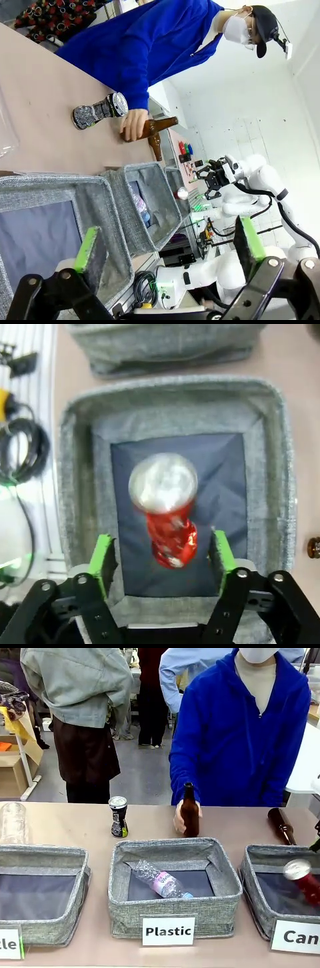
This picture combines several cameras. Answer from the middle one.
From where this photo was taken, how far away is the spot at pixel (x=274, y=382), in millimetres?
272
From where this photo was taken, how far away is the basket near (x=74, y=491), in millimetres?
239
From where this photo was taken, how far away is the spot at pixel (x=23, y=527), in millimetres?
432
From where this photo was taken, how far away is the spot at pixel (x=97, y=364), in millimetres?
265
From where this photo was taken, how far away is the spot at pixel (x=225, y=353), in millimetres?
252
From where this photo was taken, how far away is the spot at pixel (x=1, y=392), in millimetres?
428
